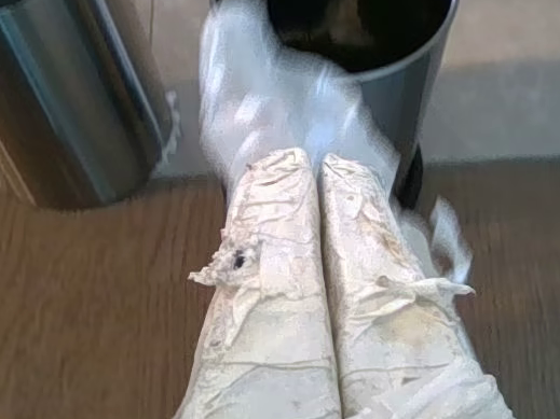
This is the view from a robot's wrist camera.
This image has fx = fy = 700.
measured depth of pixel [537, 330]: 75 cm.
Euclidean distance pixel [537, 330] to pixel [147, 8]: 65 cm.
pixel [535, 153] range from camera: 85 cm.
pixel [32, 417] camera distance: 70 cm.
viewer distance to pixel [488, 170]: 83 cm.
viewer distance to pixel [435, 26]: 59 cm.
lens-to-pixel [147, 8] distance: 96 cm.
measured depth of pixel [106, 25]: 64 cm.
